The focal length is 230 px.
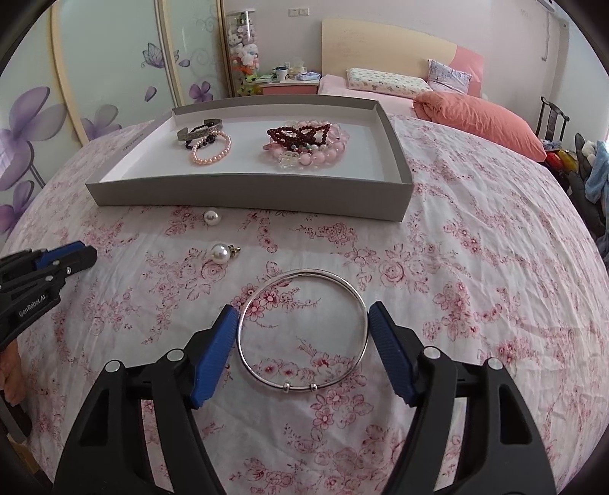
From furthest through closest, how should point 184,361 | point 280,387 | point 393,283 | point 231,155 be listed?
point 231,155
point 393,283
point 280,387
point 184,361

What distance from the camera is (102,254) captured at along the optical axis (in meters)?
0.152

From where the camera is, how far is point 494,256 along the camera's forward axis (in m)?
0.142

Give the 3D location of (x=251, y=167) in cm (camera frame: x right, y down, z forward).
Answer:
(-5.0, -7.6, 21.2)

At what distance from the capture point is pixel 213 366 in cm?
7.9

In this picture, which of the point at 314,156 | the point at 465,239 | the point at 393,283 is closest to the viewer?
the point at 393,283

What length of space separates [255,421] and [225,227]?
0.426ft

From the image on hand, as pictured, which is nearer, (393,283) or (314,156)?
(393,283)

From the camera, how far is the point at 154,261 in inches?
5.79

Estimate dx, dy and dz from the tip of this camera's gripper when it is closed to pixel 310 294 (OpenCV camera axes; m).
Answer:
(0.003, -0.010, 0.002)

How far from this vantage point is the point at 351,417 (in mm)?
89

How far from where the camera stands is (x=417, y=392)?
58mm

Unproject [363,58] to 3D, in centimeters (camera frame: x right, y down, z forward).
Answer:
(49.1, -156.6, 143.1)

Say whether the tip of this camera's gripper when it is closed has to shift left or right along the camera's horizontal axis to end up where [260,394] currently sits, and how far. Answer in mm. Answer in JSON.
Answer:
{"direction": "left", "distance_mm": 22}

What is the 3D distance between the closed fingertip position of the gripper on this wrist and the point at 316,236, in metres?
0.053

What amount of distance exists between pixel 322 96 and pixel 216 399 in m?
0.338

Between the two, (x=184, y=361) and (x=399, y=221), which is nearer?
(x=184, y=361)

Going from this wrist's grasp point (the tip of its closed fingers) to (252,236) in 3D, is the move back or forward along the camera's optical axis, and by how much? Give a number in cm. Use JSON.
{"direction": "forward", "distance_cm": 3.0}

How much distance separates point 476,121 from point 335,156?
3.319 ft

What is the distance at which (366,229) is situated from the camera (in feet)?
0.529

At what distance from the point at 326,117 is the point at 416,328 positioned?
0.910ft

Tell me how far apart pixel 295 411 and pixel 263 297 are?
65mm

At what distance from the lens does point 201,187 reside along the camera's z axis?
0.524 ft

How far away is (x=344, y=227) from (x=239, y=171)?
11.6cm

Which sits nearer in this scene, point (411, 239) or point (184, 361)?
point (184, 361)

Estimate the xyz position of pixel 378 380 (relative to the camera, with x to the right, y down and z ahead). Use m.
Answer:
(0.037, 0.066, 0.099)

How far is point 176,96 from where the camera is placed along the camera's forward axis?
3.783 ft
